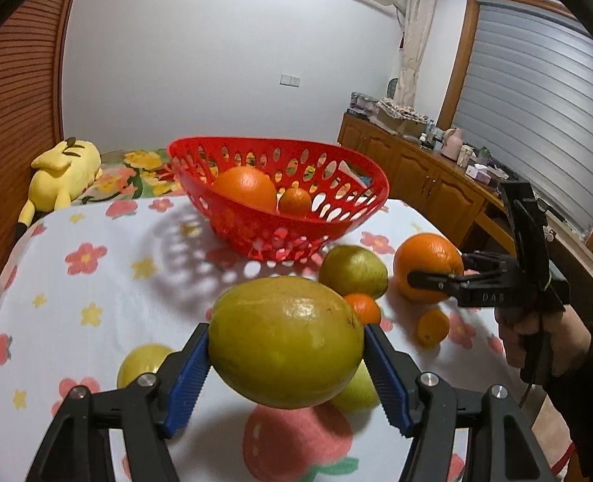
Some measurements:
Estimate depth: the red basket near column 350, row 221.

21.5 cm

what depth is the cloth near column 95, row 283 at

19.7 cm

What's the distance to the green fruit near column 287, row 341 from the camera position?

8.8 cm

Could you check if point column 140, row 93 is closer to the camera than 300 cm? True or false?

true

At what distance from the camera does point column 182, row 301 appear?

21.2 cm

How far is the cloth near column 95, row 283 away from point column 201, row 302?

11.6 cm

